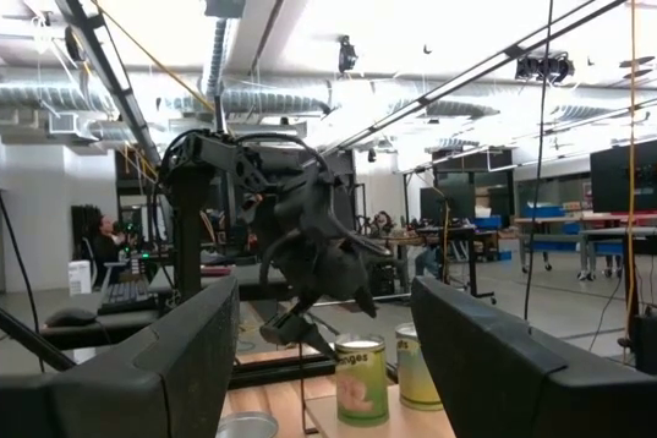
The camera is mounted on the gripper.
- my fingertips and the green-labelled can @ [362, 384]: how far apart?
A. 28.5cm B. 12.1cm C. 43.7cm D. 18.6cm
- C.
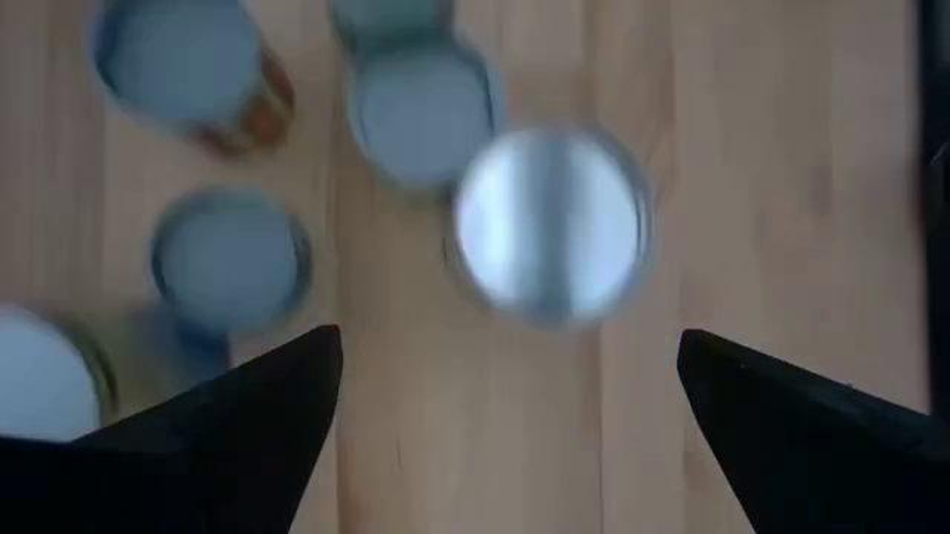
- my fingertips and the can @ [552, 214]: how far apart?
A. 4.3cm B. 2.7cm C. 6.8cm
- C.
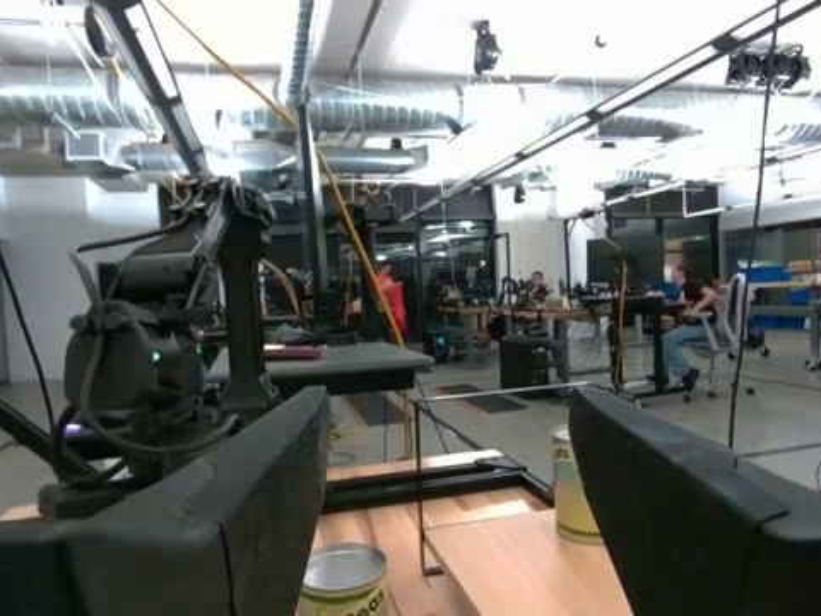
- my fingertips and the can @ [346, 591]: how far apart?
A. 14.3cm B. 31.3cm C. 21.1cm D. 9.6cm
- B.
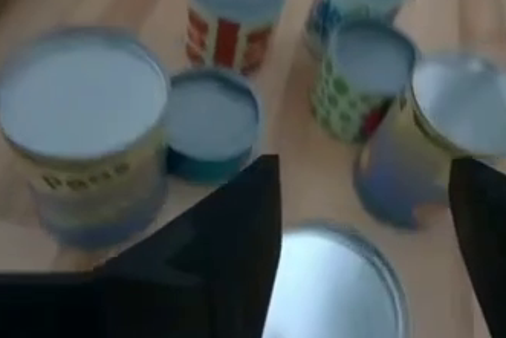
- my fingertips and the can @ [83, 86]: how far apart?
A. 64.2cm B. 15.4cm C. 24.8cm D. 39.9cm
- B.
